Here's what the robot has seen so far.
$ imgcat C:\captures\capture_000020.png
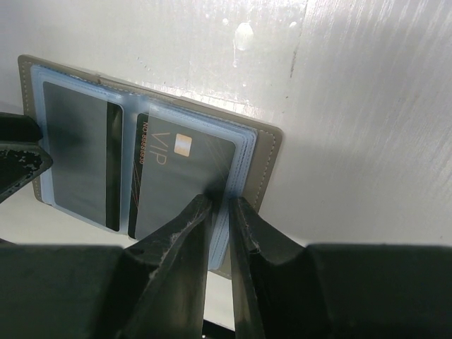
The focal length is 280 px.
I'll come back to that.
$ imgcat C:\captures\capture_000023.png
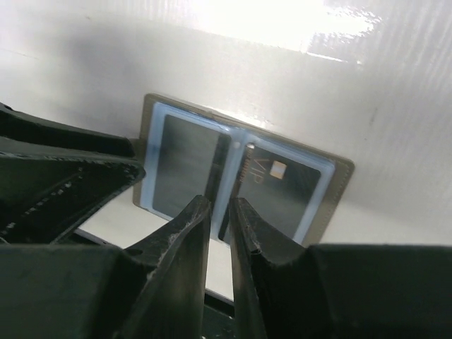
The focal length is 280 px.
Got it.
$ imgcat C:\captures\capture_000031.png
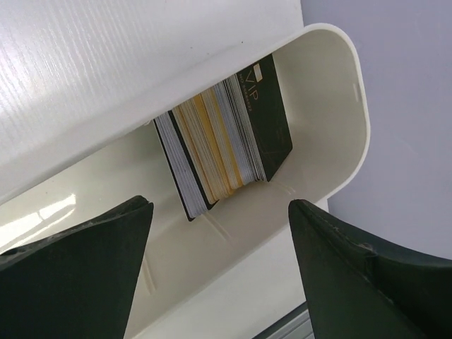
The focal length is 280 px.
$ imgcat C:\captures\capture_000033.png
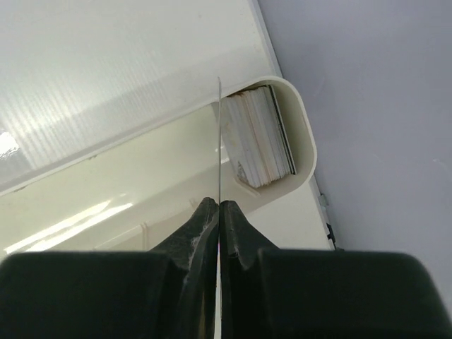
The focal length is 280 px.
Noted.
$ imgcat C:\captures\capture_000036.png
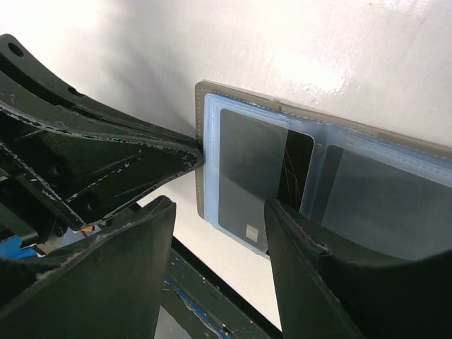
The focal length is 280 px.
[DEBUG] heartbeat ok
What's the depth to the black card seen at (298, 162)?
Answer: Roughly 0.131 m.
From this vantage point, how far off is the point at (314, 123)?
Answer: Roughly 0.121 m.
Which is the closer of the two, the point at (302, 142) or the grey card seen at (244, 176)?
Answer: The point at (302, 142).
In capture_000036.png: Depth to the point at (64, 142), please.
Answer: Roughly 0.141 m.
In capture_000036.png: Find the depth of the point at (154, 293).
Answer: Roughly 0.107 m.
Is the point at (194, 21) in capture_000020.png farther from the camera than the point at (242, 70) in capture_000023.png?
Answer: No.
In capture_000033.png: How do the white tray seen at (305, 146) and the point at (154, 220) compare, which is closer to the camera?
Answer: The white tray seen at (305, 146).
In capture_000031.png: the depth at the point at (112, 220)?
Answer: Roughly 0.101 m.
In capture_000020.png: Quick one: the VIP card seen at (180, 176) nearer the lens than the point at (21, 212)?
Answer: Yes.
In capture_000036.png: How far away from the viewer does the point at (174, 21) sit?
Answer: Roughly 0.154 m.
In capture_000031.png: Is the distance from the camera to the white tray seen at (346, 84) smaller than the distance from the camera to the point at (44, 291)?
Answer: No.
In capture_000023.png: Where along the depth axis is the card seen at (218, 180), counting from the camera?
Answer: Roughly 0.204 m.
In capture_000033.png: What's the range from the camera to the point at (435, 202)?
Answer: Roughly 0.229 m.
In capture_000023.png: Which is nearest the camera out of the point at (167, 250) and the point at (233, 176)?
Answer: The point at (167, 250).
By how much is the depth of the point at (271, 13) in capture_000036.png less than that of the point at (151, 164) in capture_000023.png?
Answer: 0.103 m.
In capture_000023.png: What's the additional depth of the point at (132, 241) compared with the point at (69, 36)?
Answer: Roughly 0.053 m.
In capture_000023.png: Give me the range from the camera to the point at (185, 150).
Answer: Roughly 0.205 m.
